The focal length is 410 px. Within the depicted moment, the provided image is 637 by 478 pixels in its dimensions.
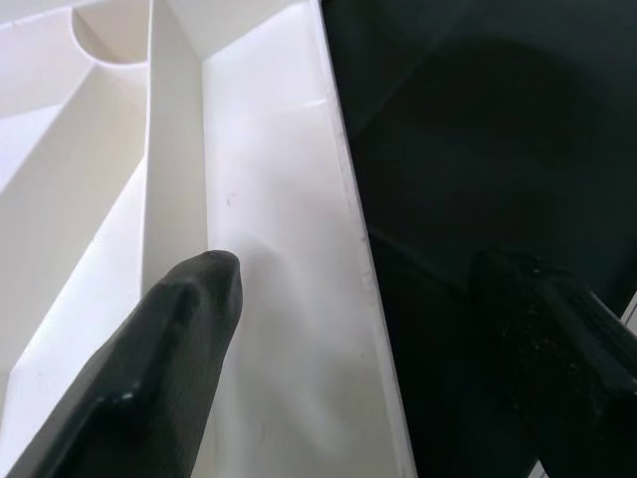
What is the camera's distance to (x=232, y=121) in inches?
6.33

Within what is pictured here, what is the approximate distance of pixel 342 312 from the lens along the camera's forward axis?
0.11 m

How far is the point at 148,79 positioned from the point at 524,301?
0.422 ft

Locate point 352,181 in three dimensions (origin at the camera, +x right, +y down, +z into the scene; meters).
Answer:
(0.009, -0.017, 0.122)

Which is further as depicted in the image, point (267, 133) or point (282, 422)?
point (267, 133)

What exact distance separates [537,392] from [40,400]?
0.14 metres

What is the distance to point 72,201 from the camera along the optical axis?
142mm

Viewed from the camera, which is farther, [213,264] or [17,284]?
[17,284]

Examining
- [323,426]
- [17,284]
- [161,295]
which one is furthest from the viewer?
[17,284]

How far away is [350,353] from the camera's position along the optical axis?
0.10 meters

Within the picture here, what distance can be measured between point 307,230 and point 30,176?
0.315 ft

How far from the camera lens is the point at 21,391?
0.13 meters

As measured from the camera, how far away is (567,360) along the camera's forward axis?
63mm

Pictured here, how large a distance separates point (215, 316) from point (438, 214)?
0.232 ft

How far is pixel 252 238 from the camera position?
13.1 cm

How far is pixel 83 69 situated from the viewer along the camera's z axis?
15.8cm

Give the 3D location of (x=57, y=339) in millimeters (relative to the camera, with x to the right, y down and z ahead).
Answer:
(-86, 32, 131)

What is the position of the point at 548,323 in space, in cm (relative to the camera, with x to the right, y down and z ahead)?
(3.8, 1.4, 6.7)

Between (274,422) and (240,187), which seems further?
(240,187)

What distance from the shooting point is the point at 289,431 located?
0.334 feet

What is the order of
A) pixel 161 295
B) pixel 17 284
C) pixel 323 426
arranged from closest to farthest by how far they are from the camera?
1. pixel 161 295
2. pixel 323 426
3. pixel 17 284

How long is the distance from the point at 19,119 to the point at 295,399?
0.17 m

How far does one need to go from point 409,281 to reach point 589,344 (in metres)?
0.06
